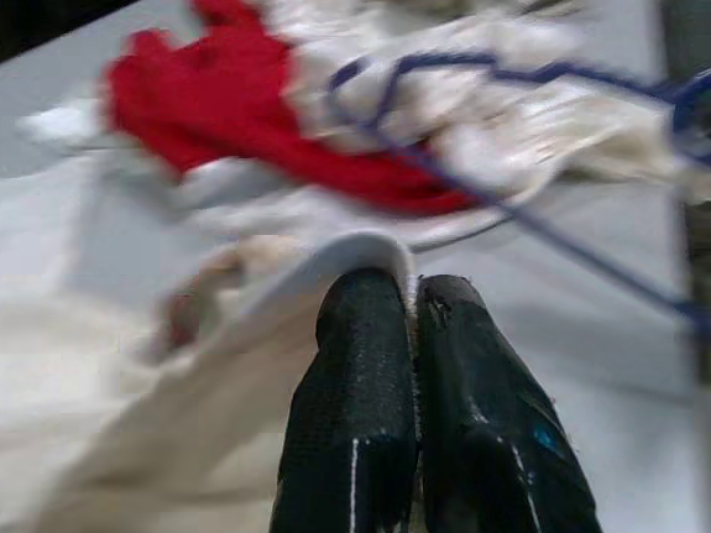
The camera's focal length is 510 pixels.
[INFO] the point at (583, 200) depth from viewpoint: 14.4 in
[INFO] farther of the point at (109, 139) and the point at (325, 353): the point at (109, 139)
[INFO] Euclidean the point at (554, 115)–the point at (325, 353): 15.7 in
